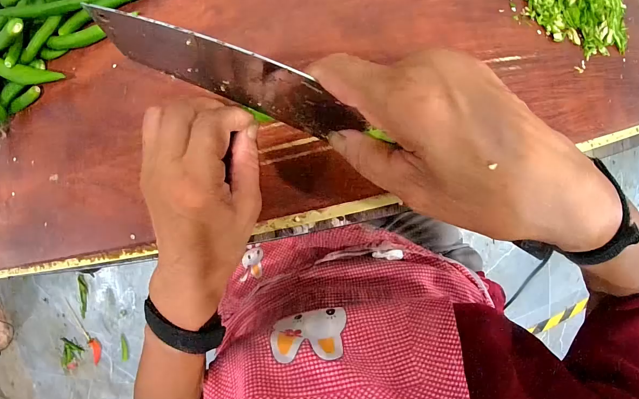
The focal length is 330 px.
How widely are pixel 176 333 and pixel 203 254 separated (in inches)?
2.80

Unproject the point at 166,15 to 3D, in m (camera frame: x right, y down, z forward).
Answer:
(-0.127, -0.162, 0.234)

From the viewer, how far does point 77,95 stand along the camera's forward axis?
9.28 inches

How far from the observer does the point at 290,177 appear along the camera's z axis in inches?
9.26

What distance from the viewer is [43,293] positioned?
3.167ft

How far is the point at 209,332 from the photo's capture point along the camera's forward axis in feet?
0.735

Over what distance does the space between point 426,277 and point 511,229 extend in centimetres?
21.1

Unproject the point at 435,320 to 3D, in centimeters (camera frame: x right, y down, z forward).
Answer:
(9.3, 9.3, 23.7)

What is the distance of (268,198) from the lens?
236mm

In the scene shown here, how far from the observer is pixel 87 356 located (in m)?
0.991

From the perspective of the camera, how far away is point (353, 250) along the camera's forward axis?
1.136ft

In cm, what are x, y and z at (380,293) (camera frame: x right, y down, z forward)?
(5.9, 8.8, 30.2)

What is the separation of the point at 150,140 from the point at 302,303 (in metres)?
0.211

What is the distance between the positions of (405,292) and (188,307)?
0.631ft

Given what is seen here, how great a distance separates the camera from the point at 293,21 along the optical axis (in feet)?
0.766

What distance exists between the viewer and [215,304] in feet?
0.700

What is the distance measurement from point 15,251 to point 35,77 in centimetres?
19.0
